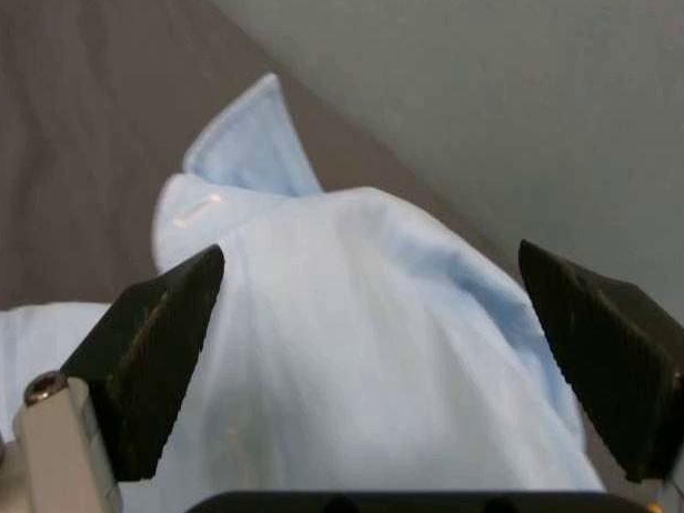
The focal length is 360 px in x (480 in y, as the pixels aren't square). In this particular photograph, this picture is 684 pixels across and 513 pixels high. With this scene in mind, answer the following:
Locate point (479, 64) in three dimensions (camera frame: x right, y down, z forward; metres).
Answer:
(0.125, -0.131, 0.328)

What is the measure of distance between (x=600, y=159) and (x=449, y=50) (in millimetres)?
162

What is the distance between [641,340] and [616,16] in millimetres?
297

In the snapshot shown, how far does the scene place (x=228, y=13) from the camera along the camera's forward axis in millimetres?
378

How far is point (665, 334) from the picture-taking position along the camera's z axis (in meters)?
0.08

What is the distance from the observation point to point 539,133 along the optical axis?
34.1 cm

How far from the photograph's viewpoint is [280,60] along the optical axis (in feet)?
1.25

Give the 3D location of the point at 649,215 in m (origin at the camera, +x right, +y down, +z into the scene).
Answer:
(0.299, -0.030, 0.348)

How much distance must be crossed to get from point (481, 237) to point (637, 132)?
0.504 ft

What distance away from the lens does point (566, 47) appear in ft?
0.98

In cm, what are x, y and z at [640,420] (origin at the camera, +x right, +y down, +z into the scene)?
(6.3, 2.6, 7.6)

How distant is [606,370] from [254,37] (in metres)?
0.39

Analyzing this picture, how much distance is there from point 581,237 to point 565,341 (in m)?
0.34

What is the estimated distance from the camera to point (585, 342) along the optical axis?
0.298 ft

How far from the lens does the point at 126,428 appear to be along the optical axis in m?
0.07

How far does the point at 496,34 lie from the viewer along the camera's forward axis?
31.2 cm

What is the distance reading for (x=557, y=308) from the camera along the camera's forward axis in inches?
3.98

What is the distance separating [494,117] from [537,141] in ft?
0.15
